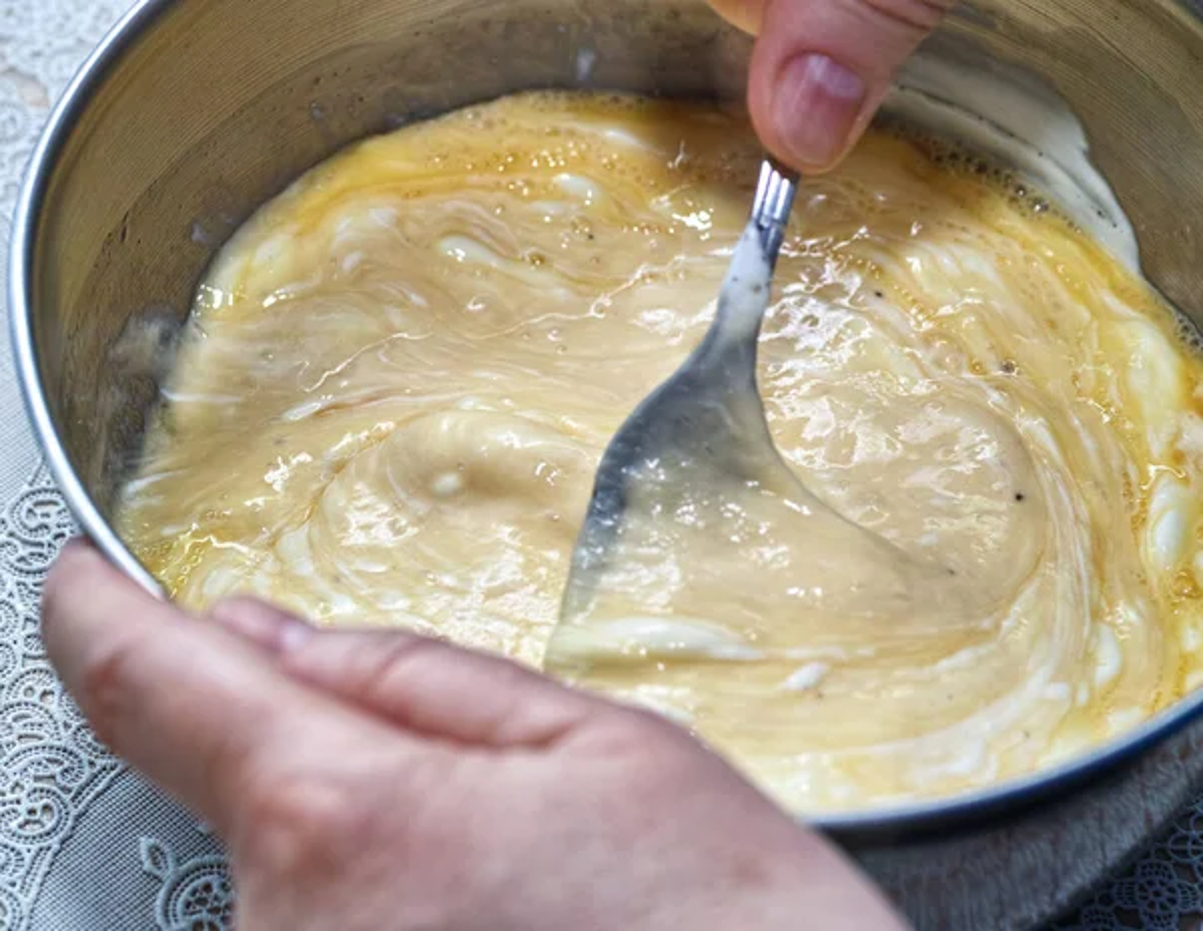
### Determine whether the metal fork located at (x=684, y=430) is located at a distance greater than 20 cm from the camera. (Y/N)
Y.

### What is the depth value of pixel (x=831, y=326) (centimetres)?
Approximately 29.8 cm.

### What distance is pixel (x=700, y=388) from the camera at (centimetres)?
Approximately 27.5 cm.

